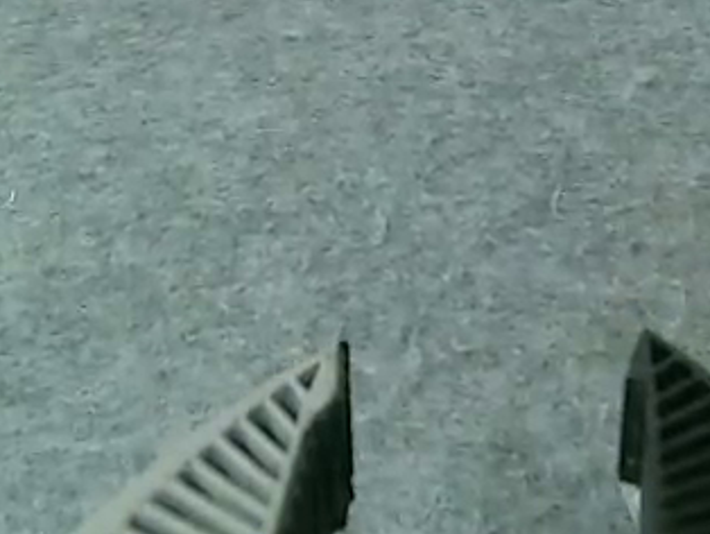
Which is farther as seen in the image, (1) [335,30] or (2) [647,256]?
(1) [335,30]

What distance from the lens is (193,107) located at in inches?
16.95

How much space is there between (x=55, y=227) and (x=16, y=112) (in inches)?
3.14

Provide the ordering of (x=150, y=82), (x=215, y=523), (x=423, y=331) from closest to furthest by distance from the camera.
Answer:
(x=215, y=523) → (x=423, y=331) → (x=150, y=82)

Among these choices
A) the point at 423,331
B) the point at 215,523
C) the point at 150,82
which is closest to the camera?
the point at 215,523

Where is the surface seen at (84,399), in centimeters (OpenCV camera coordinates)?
(-8.2, 4.0, 32.7)

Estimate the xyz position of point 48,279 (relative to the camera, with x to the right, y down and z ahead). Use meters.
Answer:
(-0.104, 0.004, 0.364)

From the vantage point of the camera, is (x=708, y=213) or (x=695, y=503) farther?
(x=708, y=213)

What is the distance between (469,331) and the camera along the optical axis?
330 mm

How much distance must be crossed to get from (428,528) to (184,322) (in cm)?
11.1

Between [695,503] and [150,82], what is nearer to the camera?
[695,503]

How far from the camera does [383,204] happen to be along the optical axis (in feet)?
1.24

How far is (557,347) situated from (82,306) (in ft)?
0.52

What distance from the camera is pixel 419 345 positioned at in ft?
1.07

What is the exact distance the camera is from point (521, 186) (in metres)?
0.38

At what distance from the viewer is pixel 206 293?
1.157 feet

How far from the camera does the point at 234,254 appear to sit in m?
0.36

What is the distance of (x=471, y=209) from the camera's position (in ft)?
1.22

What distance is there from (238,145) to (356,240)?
0.08 meters

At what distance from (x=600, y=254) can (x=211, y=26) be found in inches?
8.87

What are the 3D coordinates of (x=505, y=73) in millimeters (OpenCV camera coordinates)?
(65, -84, 437)

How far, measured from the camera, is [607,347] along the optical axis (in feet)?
1.05

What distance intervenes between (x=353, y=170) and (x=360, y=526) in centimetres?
15.3
